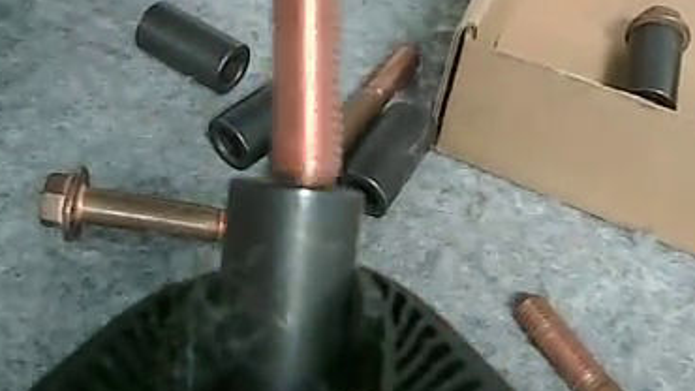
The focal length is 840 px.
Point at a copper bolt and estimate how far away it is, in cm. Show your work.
Position in the image: (70, 205)
Endpoints: (40, 203), (196, 203)
Apparent size = 196 - 40 = 156 px
Real size ≈ 4.1 cm
Distance = focal length · real size / apparent size = 840 · 4.1 / 156 = 22.1 cm
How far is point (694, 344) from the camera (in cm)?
22.7
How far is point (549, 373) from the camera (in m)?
0.218
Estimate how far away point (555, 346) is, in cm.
21.7
